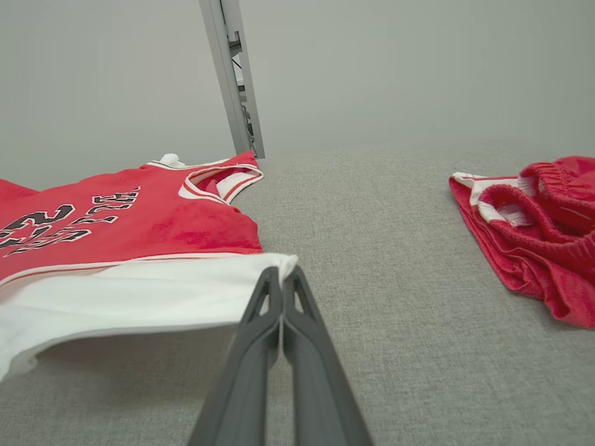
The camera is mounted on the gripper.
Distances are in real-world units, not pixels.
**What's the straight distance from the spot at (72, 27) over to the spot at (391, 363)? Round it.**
Straight line: 77 centimeters.

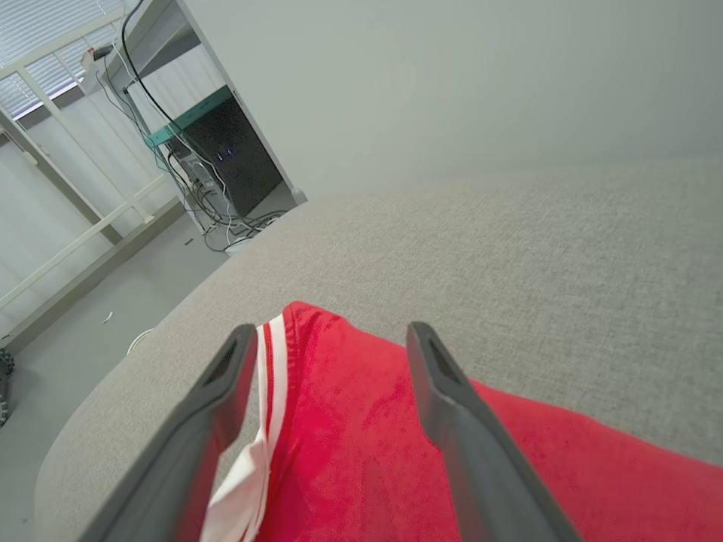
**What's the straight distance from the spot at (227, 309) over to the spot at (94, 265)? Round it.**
Straight line: 251 centimeters.

